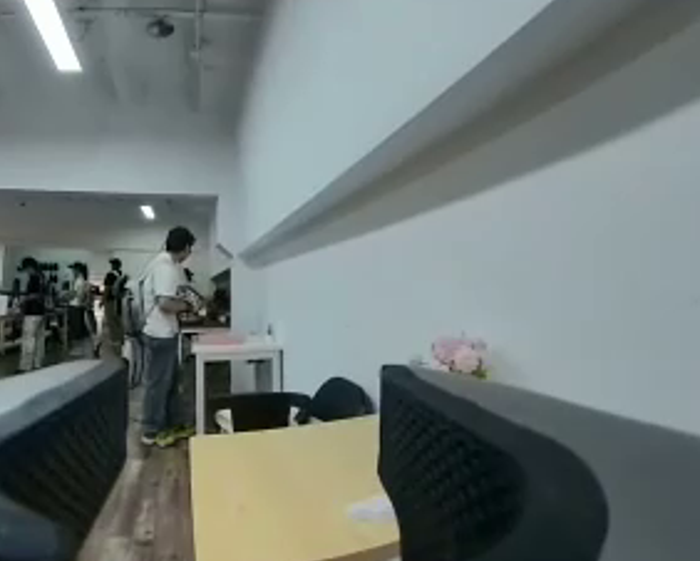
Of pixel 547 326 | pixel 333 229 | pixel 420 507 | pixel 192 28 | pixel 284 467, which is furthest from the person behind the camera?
pixel 192 28

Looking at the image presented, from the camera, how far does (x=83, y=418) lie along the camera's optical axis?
0.219 ft

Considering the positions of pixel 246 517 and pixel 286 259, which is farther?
pixel 286 259

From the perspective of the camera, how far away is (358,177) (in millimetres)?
1173

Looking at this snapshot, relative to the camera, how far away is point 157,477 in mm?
2254

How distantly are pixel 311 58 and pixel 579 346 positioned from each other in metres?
1.29

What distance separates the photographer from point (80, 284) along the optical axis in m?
3.85

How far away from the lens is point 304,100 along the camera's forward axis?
55.93 inches

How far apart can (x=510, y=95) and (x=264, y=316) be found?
8.883 feet

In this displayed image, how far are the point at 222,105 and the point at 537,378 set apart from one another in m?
3.85

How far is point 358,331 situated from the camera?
1446mm

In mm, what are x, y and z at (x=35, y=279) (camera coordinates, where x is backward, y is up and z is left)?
(-3676, -183, 3838)

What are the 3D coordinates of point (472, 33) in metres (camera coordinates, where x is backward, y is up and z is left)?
(-0.549, 0.396, -0.228)

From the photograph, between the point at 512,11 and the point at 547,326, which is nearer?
the point at 512,11

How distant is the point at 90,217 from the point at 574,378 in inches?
203.42

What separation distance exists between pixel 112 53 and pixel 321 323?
9.654ft

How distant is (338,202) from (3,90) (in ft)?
13.60

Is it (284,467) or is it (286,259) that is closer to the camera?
(284,467)

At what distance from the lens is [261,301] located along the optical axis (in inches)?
127.45

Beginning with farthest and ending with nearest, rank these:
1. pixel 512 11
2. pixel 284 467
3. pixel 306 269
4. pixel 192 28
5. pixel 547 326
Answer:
pixel 192 28 > pixel 306 269 > pixel 284 467 > pixel 547 326 > pixel 512 11

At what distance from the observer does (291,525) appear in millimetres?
617

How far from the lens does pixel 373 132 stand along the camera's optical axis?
909 millimetres

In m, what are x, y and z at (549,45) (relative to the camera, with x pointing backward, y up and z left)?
(-0.517, 0.349, -0.342)
